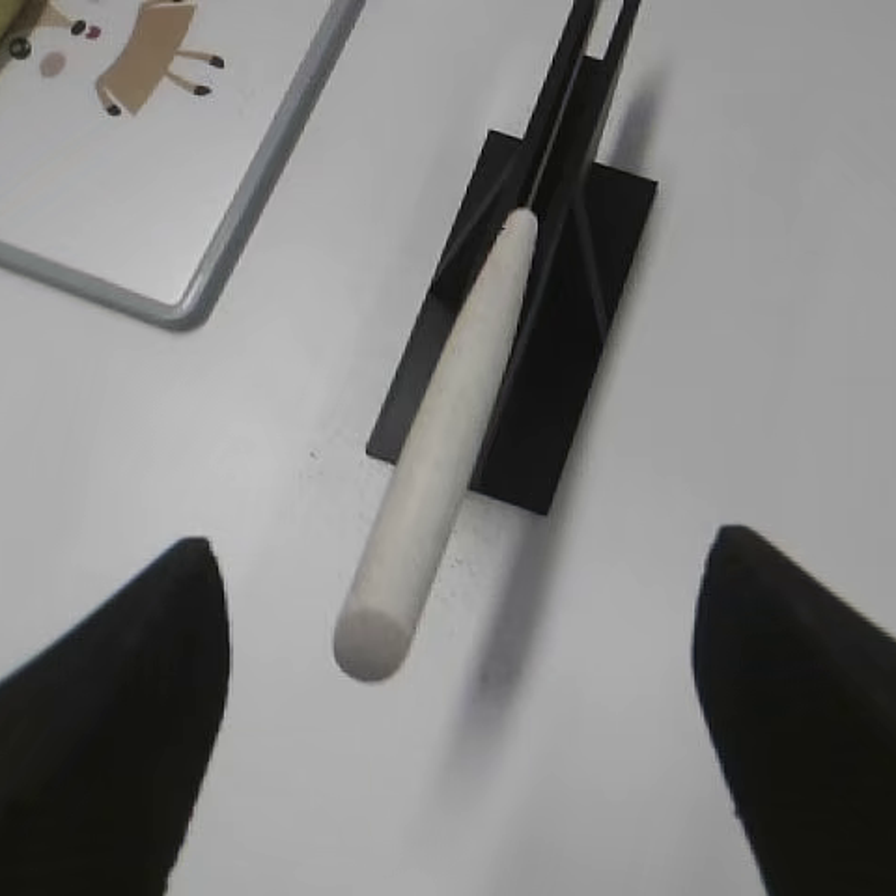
* **range to the handle at x=411, y=531 from gripper tips:** 10 cm
